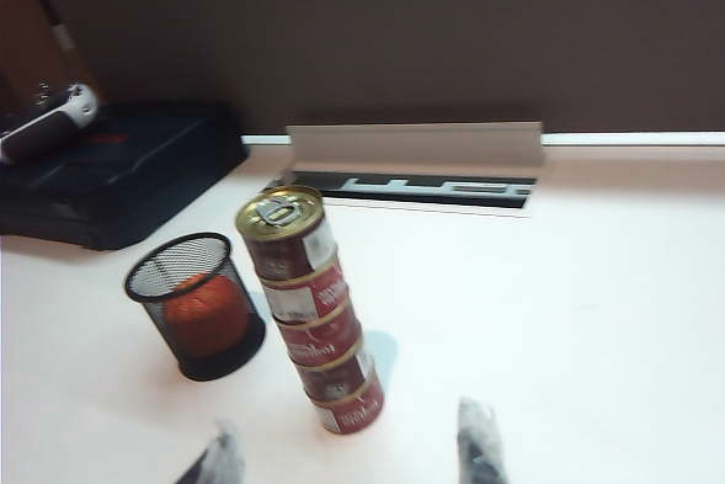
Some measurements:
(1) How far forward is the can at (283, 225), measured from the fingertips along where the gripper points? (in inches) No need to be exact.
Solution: 8 inches along the approach axis.
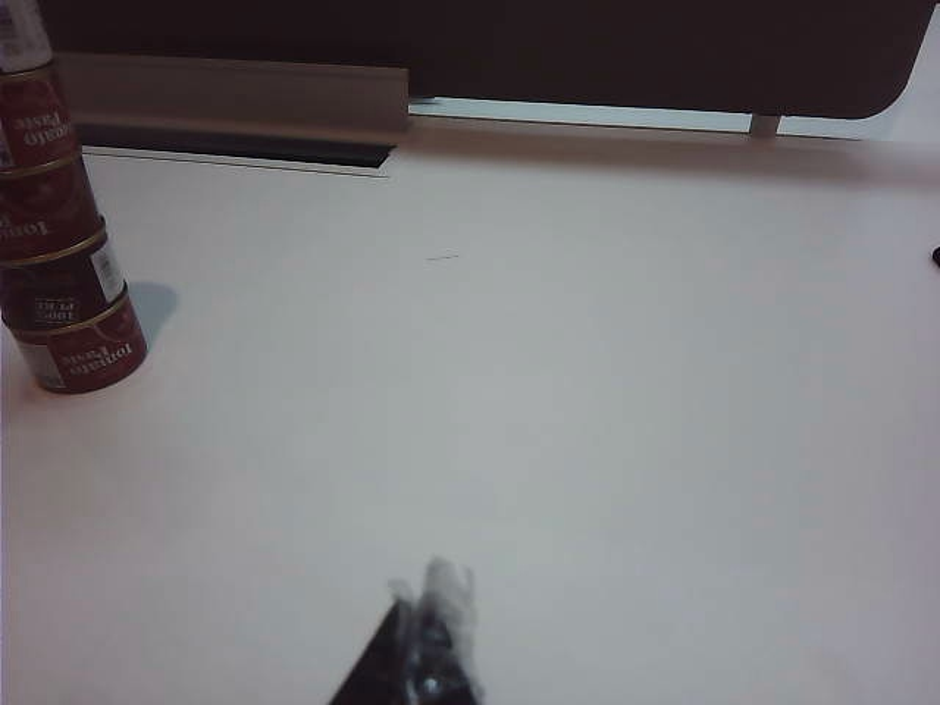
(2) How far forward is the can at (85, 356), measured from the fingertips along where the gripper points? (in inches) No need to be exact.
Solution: 8 inches along the approach axis.
